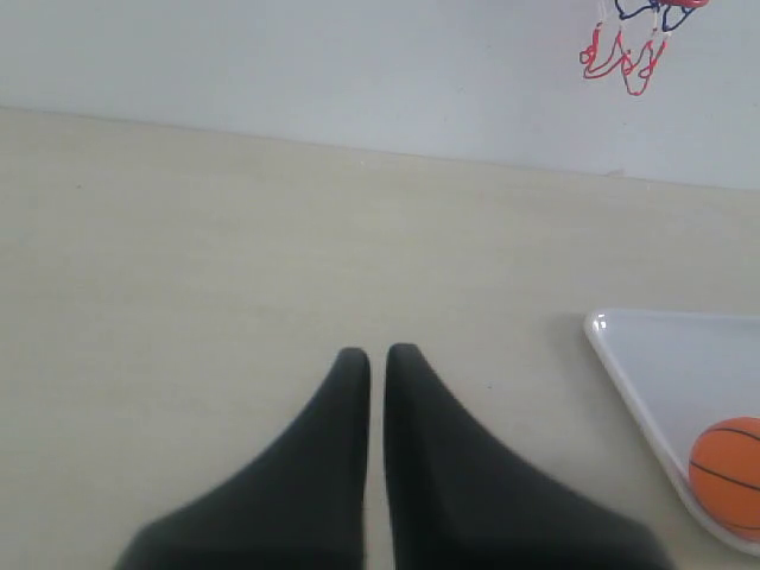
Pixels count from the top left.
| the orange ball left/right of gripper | right |
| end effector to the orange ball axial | 14.5 cm |
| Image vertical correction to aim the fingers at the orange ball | down |
